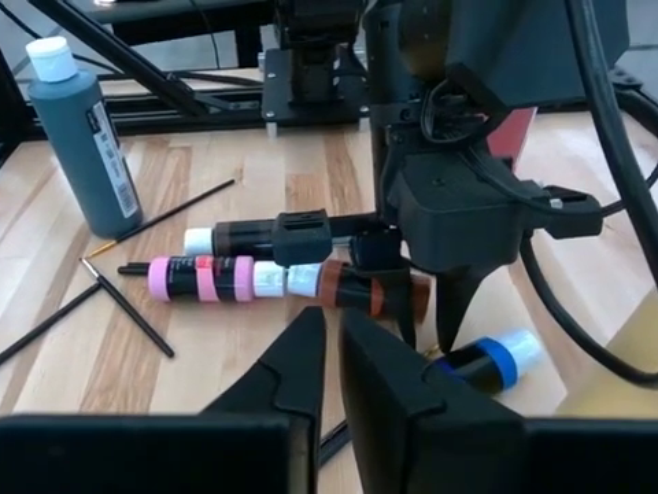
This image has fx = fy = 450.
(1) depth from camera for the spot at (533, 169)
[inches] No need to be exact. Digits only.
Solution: 18
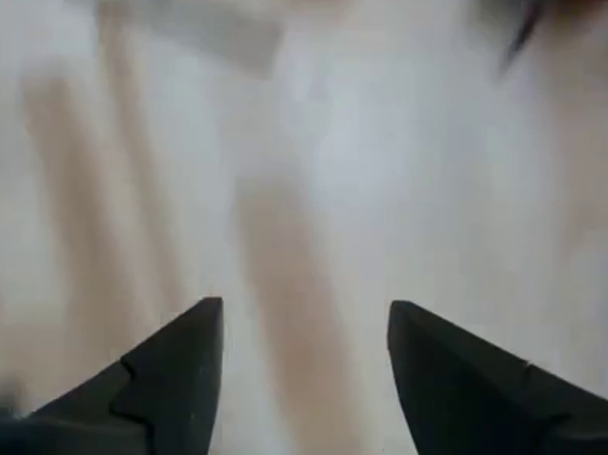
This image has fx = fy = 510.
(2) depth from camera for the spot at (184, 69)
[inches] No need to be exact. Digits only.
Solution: 10
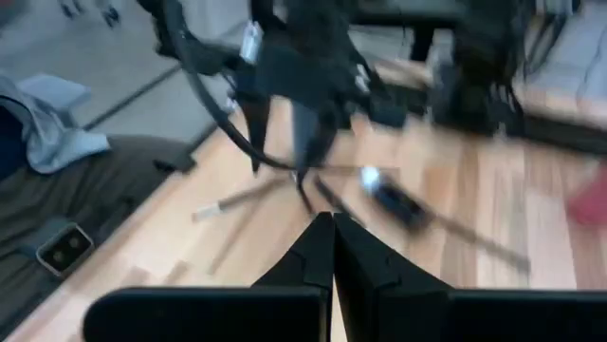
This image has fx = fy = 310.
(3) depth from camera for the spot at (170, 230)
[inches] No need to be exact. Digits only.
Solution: 15
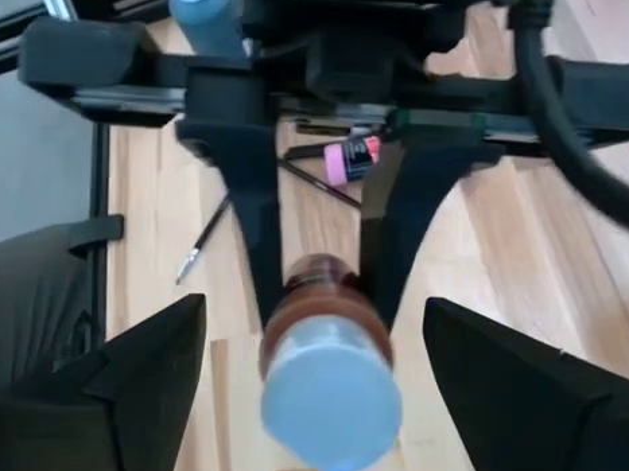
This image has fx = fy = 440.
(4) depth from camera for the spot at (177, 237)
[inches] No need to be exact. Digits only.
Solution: 15
